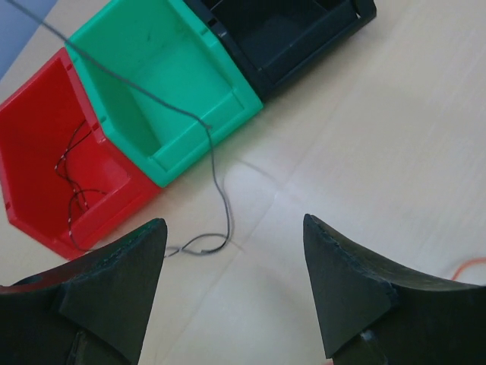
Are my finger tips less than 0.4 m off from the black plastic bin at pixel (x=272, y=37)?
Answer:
Yes
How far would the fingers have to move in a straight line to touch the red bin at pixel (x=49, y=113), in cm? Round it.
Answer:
About 30 cm
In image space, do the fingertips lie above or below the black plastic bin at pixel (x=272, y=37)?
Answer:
Below
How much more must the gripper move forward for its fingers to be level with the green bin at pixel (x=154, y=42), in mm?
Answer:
About 275 mm
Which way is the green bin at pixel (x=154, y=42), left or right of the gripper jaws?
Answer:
Left
